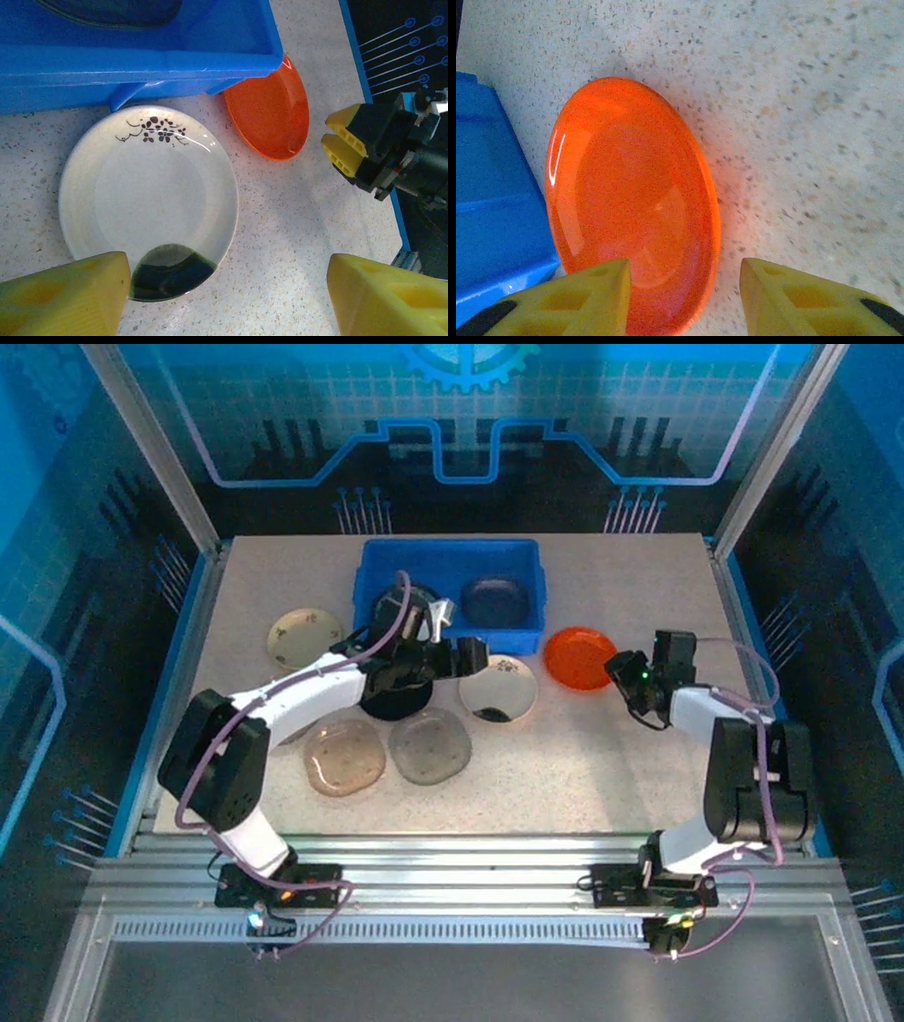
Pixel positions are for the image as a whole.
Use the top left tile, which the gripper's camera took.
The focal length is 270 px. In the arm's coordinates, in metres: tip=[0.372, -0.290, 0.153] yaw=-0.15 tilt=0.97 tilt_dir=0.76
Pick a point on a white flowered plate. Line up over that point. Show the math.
White flowered plate: at (147, 199)
Where the gripper would land: (100, 249)
Gap right in the picture ≈ 0.033 m
Gap up in the picture ≈ 0.037 m
Picture right, in the arm's axes = (cos(yaw), sin(yaw)) = (cos(-0.15), sin(-0.15)) = (0.989, -0.149)
Picture up, in the arm's axes = (-sin(yaw), cos(yaw)) = (0.149, 0.989)
Move = gap right × picture right + gap up × picture up = 0.033 × (0.989, -0.149) + 0.037 × (0.149, 0.989) = (0.038, 0.032) m
Target = tip + move = (0.372, -0.290) + (0.038, 0.032) = (0.410, -0.258) m
Distance to move = √(0.038² + 0.032²) = 0.050 m
Lined up to begin with (within 0.02 m)? 0.050 ≥ 0.02, so no
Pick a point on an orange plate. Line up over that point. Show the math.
Orange plate: at (269, 112)
Where the gripper would land: (100, 249)
Gap right in the picture ≈ 0.181 m
Gap up in the picture ≈ 0.157 m
Picture right, in the arm's axes = (cos(yaw), sin(yaw)) = (cos(-0.15), sin(-0.15)) = (0.989, -0.149)
Picture up, in the arm's axes = (-sin(yaw), cos(yaw)) = (0.149, 0.989)
Move = gap right × picture right + gap up × picture up = 0.181 × (0.989, -0.149) + 0.157 × (0.149, 0.989) = (0.202, 0.128) m
Target = tip + move = (0.372, -0.290) + (0.202, 0.128) = (0.574, -0.162) m
Distance to move = √(0.202² + 0.128²) = 0.239 m
Lined up to begin with (within 0.02 m)? 0.239 ≥ 0.02, so no
